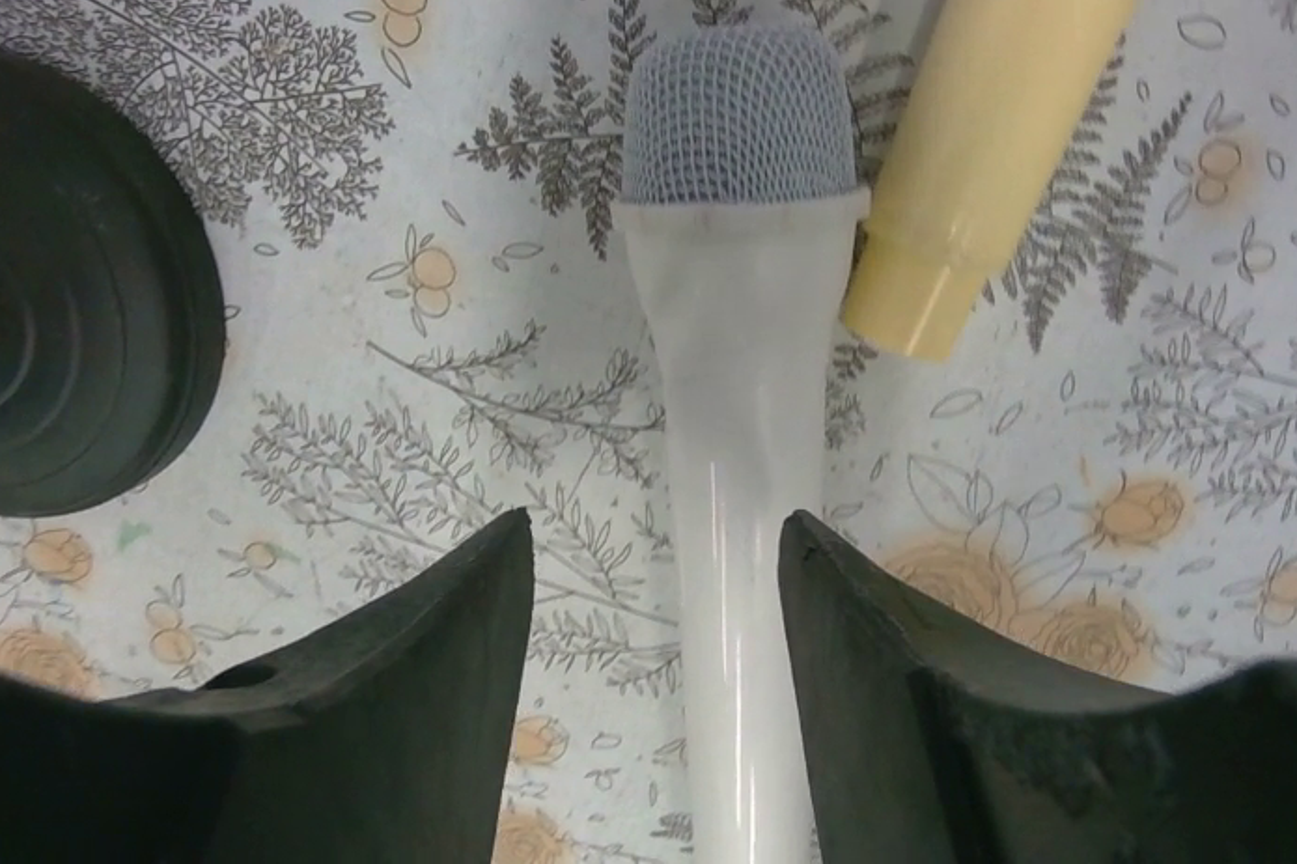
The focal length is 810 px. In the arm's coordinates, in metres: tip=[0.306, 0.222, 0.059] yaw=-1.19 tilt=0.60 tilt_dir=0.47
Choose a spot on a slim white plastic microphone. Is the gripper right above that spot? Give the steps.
Slim white plastic microphone: pixel (741, 202)
Where the gripper would land: (663, 480)
Gap right in the picture ≈ 0.015 m
Gap up in the picture ≈ 0.057 m
Picture right, in the arm's axes = (cos(yaw), sin(yaw)) = (cos(-1.19), sin(-1.19)) = (0.372, -0.928)
Picture up, in the arm's axes = (-sin(yaw), cos(yaw)) = (0.928, 0.372)
Move = gap right × picture right + gap up × picture up = 0.015 × (0.372, -0.928) + 0.057 × (0.928, 0.372) = (0.058, 0.007) m
Target = tip + move = (0.306, 0.222) + (0.058, 0.007) = (0.364, 0.229) m
Length of the move = √(0.058² + 0.007²) = 0.058 m
Lined up (within 0.02 m)? 0.058 ≥ 0.02, so no
